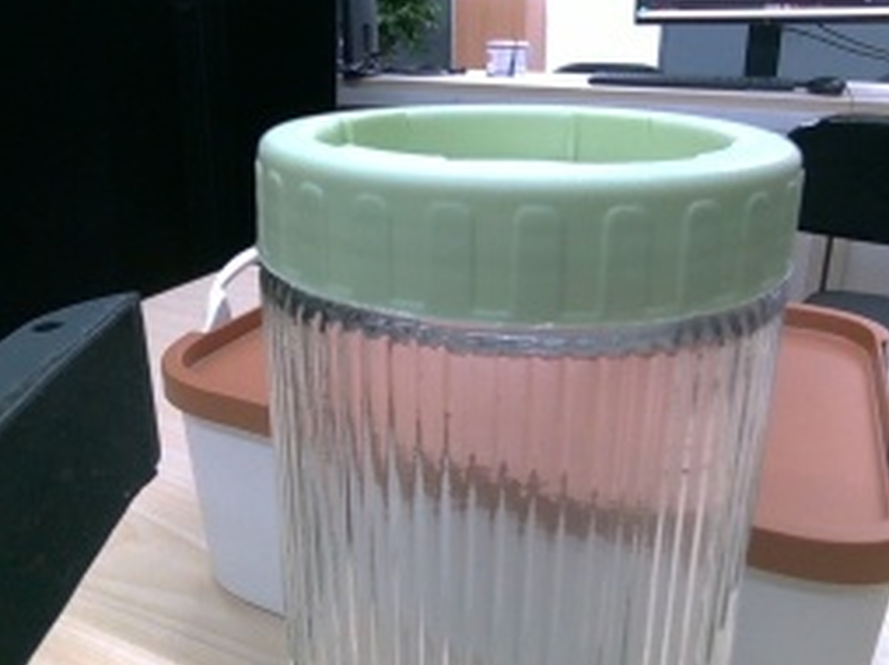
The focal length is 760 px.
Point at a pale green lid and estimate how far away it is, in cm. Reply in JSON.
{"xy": [561, 215], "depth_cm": 8.0}
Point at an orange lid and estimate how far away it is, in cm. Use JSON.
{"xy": [838, 519], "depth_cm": 19.6}
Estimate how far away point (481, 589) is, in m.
0.094
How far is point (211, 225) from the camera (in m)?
1.698
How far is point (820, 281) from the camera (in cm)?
144.2
